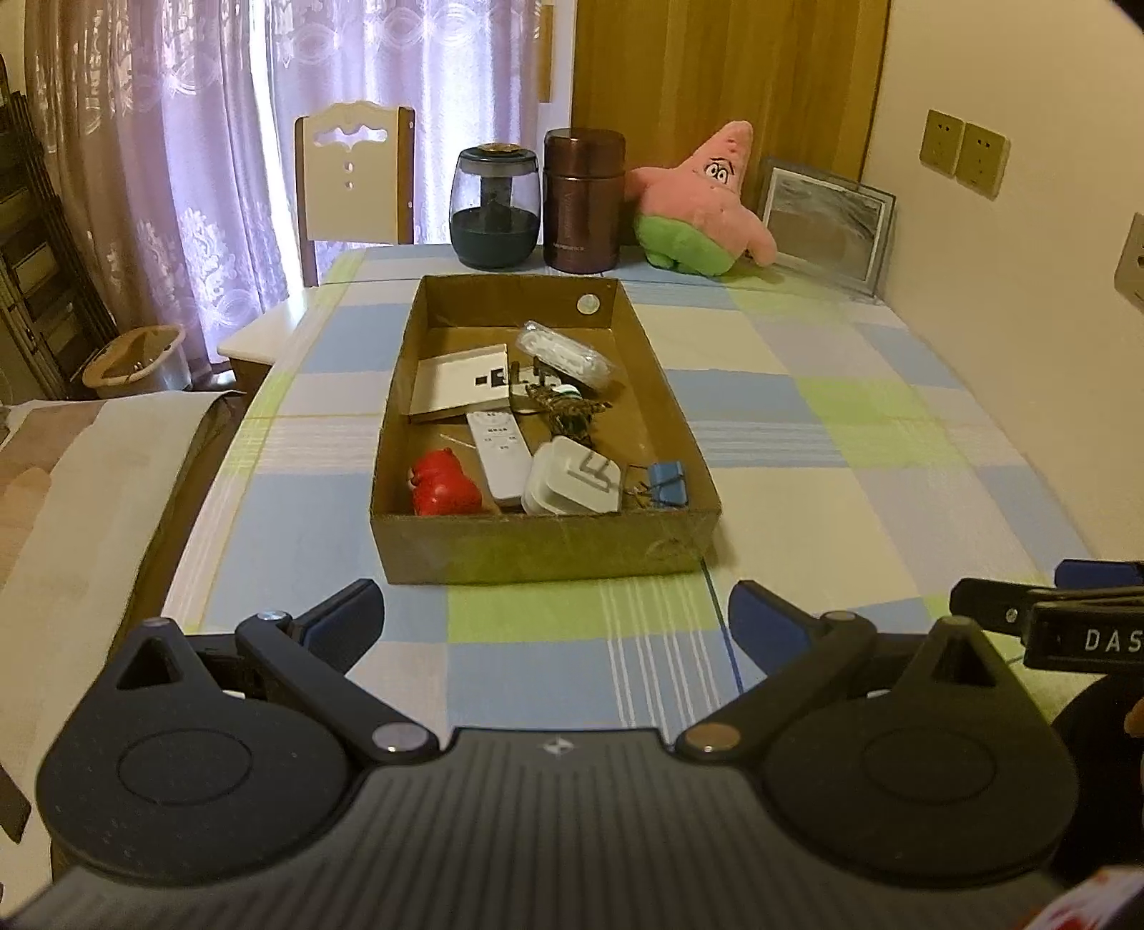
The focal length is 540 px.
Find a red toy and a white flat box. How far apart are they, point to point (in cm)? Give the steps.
Red toy: at (445, 487), depth ≈ 33.9 cm
White flat box: at (457, 382), depth ≈ 47.2 cm
Offset across the image ≈ 8.8 cm
Depth offset = 47.2 - 33.9 = 13.3 cm
Distance = √(offset across the image² + depth offset²) = √(8.8² + 13.3²) = 15.9 cm
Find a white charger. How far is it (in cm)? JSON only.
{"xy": [573, 482], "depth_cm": 34.8}
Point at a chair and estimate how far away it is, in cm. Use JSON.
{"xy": [355, 180], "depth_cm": 116.3}
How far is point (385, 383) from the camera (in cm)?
48.5
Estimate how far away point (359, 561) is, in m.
0.34
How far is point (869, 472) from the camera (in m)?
0.42
